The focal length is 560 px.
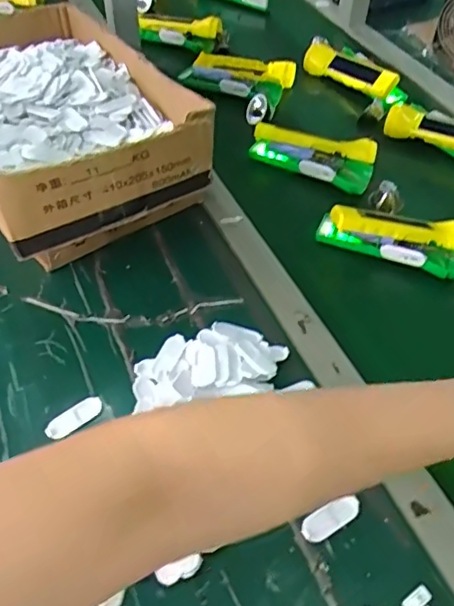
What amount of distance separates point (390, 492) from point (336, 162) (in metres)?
0.455

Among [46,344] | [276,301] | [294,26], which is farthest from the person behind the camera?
[294,26]

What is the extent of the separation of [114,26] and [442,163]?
0.661 m

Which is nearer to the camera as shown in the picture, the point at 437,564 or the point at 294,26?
the point at 437,564

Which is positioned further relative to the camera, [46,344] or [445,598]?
[46,344]

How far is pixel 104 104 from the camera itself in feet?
2.203

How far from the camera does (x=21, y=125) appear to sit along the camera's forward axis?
26.39 inches

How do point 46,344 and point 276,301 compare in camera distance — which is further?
point 276,301

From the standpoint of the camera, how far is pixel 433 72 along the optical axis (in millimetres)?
1030

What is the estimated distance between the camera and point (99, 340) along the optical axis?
56.9cm

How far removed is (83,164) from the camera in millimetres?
484

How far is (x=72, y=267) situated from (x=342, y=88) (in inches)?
24.20

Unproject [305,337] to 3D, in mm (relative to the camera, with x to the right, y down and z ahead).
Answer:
(80, 35, 572)

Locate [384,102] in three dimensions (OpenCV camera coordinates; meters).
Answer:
(0.256, -0.326, 0.884)

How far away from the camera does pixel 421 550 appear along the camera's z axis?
1.442ft

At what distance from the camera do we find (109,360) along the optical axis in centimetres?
54.8

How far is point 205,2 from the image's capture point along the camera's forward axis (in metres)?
1.298

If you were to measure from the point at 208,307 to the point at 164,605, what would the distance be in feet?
0.915

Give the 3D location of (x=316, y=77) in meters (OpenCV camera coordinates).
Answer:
(0.166, -0.421, 1.018)

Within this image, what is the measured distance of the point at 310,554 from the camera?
43.8cm

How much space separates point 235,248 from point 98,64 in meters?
0.336

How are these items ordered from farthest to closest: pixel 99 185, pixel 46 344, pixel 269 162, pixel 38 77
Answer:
pixel 269 162
pixel 38 77
pixel 46 344
pixel 99 185

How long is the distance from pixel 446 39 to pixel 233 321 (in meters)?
0.794
